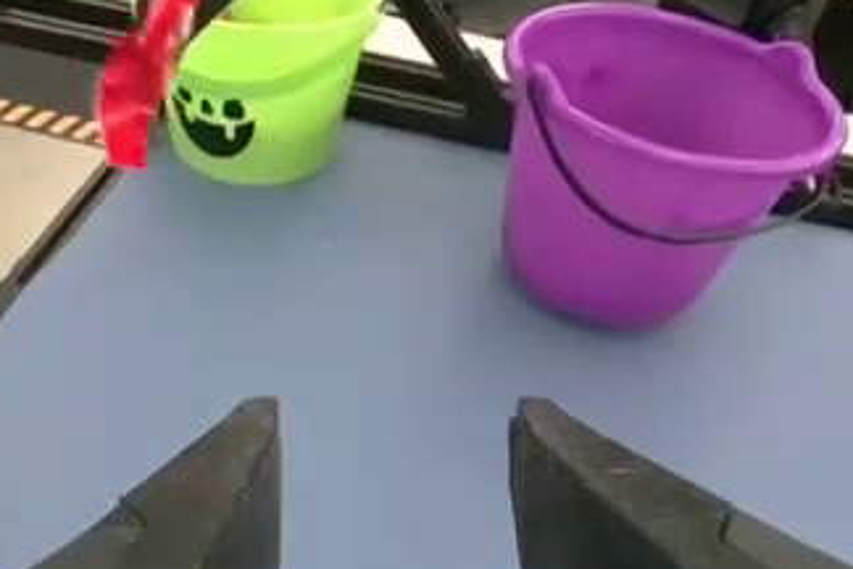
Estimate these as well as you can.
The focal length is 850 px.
The lateral shift required before the jaws line up with the red candy packet at pixel (138, 72) is 2.8 in to the left.
Measured in the wrist cam image, the red candy packet at pixel (138, 72)'s vertical distance from the end effector's aim line is 0.9 in up.
